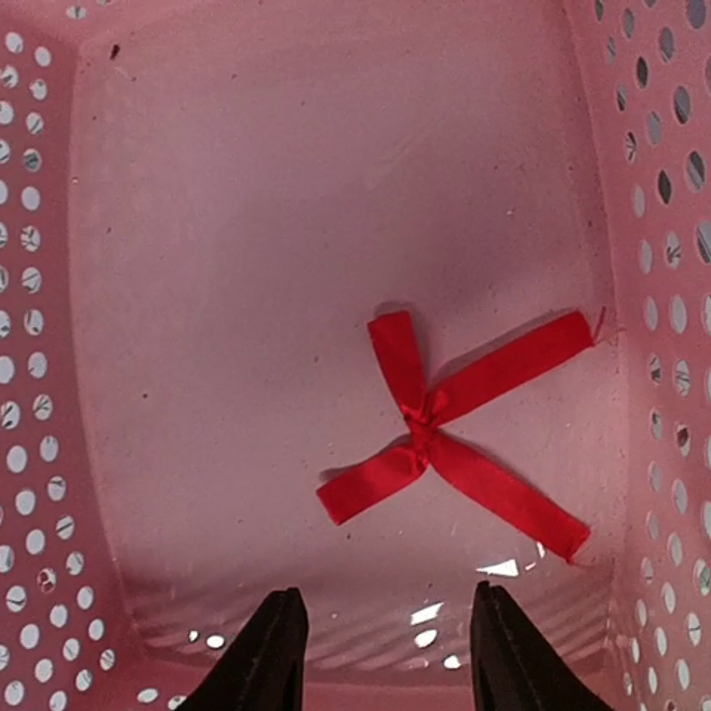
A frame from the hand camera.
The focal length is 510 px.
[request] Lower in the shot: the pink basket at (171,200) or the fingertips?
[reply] the fingertips
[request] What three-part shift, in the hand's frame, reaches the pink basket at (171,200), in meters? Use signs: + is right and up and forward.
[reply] -0.072, 0.067, 0.103
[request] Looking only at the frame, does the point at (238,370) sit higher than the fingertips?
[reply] yes
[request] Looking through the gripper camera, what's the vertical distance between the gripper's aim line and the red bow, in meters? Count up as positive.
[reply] 0.028
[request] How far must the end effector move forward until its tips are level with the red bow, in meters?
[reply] 0.068
